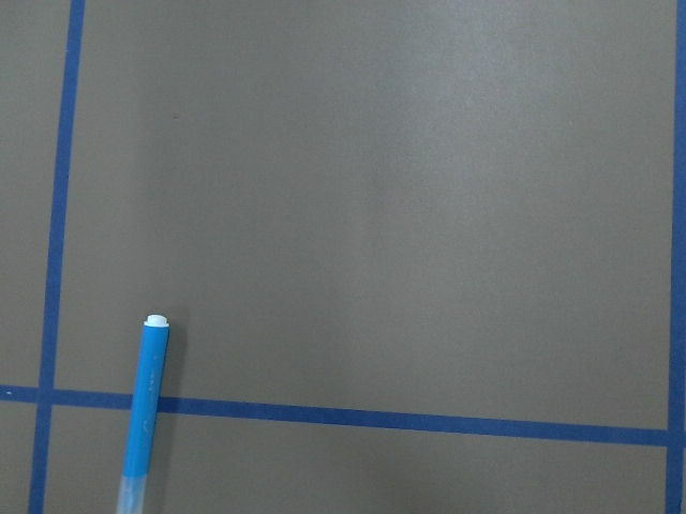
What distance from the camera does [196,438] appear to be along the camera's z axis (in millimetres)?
313

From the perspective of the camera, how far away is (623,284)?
0.31 metres

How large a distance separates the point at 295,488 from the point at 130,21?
1.068 ft

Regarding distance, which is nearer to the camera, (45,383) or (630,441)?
(630,441)

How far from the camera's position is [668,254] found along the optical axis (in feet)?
1.00

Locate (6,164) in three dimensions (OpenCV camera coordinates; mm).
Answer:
(-226, -61, 331)

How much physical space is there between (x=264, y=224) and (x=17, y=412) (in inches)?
7.92

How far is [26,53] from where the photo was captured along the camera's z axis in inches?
13.22

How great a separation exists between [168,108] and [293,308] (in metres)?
0.16

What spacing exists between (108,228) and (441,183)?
21.8cm

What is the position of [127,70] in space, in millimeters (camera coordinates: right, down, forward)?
(-145, -125, 332)

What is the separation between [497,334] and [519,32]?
7.67 inches

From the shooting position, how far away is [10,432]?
31.8cm

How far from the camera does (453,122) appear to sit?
318 millimetres

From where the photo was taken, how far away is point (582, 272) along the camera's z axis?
1.009 feet

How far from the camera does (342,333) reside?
1.026 ft

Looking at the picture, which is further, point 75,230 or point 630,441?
point 75,230

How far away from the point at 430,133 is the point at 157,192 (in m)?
0.18

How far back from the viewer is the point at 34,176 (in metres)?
0.33

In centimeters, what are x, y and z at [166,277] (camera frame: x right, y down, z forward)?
(-11.4, 1.5, 32.0)
